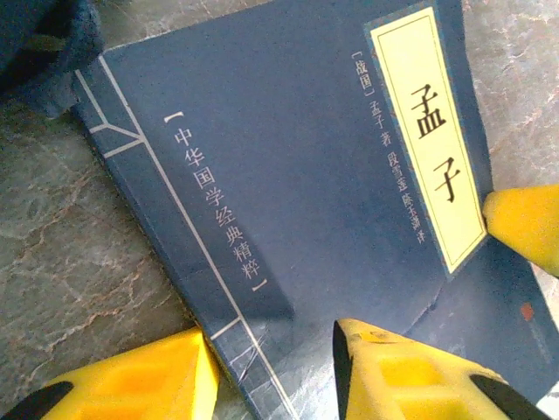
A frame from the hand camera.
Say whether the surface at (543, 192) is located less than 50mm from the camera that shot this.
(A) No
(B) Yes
A
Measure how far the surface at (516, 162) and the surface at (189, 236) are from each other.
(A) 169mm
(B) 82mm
A
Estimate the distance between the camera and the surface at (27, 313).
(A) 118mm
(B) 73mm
B
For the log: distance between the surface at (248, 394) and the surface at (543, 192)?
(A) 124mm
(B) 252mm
A
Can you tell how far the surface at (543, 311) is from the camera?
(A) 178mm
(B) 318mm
A
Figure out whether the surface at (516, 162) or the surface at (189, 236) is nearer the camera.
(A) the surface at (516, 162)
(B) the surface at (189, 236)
B
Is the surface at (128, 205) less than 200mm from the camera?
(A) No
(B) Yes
B
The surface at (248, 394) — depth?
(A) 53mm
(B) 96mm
B
